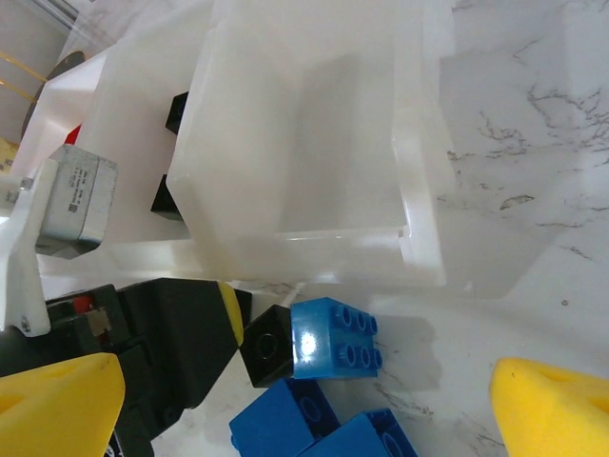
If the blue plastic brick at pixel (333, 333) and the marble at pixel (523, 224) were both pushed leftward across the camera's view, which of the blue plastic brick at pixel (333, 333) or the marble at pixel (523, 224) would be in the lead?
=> the blue plastic brick
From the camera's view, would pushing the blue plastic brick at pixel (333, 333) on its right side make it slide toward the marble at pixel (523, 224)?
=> no
